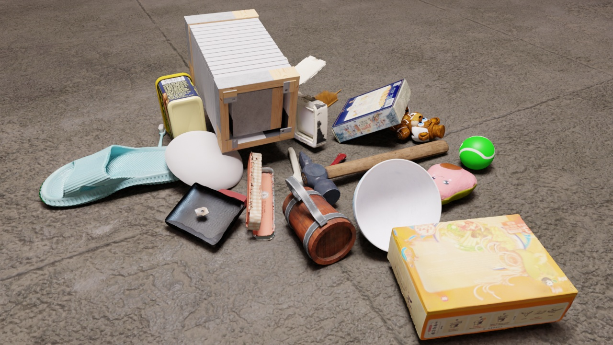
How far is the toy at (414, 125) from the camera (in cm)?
93.3
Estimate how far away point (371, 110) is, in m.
0.924
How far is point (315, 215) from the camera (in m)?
0.639
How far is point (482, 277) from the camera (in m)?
0.561
